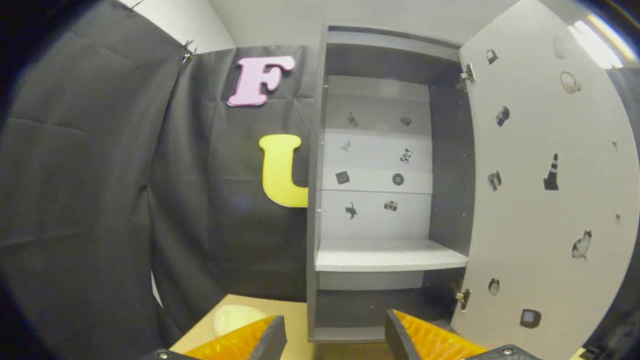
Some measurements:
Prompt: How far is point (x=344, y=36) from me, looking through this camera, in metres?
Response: 0.490 metres

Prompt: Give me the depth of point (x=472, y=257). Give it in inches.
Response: 16.5 inches

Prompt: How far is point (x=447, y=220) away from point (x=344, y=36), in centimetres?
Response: 64.0 centimetres

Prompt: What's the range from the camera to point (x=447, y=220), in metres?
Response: 0.587 metres

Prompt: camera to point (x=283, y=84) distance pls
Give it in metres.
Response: 1.003 metres

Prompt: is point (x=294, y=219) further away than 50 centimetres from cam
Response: Yes

